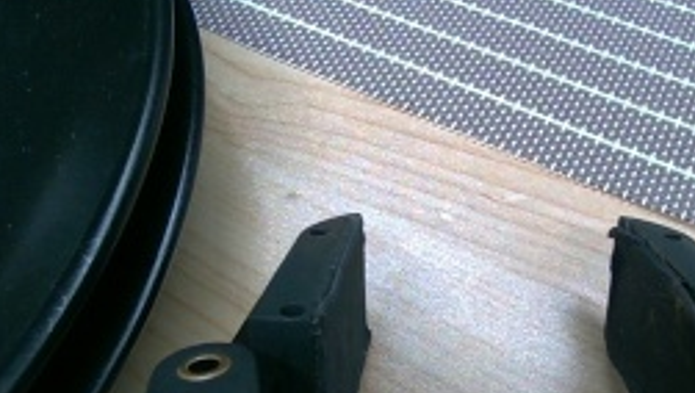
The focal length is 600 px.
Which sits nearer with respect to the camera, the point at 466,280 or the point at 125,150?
the point at 125,150

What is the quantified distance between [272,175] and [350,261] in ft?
0.17

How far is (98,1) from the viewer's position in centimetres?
12.0

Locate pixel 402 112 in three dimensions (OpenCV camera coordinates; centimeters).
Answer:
(1.3, -1.9, 13.8)

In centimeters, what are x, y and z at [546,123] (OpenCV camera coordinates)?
(4.4, -1.6, 13.1)

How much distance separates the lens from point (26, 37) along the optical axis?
12.9 centimetres

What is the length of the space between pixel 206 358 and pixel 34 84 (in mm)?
78

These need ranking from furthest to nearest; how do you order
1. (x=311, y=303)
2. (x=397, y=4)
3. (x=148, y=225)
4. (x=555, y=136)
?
(x=397, y=4), (x=555, y=136), (x=148, y=225), (x=311, y=303)

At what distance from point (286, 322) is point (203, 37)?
108 mm

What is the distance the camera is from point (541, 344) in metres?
0.10

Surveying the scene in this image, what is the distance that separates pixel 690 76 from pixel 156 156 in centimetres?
11.7

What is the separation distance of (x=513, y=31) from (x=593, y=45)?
20mm

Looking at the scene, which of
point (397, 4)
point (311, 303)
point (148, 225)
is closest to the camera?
point (311, 303)

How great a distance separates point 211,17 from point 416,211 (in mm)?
78

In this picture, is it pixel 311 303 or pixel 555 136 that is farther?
pixel 555 136

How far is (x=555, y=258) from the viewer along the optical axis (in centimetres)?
11.2

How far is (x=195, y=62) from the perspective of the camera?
113 millimetres

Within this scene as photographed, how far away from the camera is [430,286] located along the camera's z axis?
11.3 cm

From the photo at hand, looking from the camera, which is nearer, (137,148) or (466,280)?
(137,148)

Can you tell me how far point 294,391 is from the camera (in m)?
0.07

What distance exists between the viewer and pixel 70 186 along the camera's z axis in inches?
3.91

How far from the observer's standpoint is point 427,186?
0.13 m

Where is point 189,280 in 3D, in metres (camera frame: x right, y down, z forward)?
(-0.030, 0.017, 0.121)
